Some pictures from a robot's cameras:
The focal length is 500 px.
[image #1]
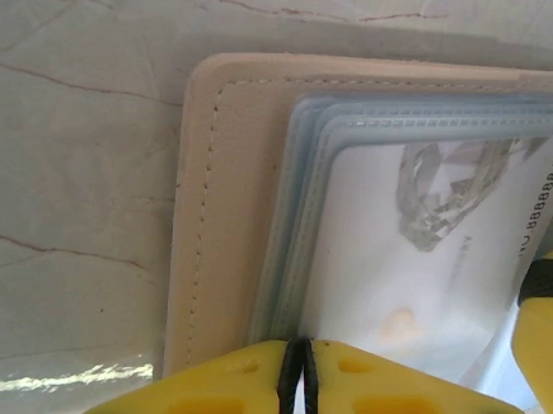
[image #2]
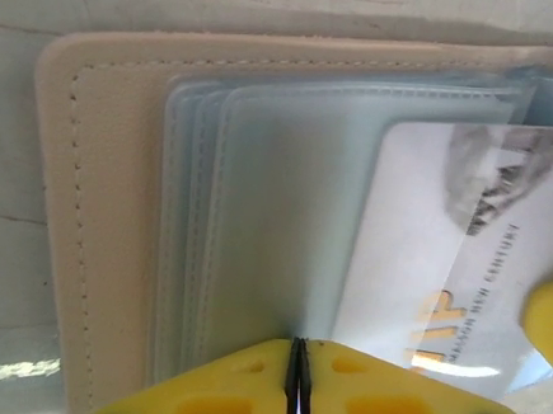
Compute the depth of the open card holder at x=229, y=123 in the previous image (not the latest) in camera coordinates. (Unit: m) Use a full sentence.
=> Measured from the camera, the open card holder at x=229, y=123 in the previous image (not the latest) is 0.071 m away.
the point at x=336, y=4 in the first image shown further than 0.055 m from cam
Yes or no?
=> yes
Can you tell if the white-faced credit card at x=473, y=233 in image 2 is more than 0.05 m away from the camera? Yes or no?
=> yes
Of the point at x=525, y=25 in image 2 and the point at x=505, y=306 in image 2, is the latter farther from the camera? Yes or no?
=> yes
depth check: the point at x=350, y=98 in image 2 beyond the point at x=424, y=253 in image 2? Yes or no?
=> no
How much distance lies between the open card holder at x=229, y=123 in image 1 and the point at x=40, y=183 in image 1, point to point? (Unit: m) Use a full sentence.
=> In the real scene, the open card holder at x=229, y=123 in image 1 and the point at x=40, y=183 in image 1 are separated by 0.026 m, point to point.
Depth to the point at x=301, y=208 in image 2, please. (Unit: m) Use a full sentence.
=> The range from the camera to the point at x=301, y=208 in image 2 is 0.080 m.
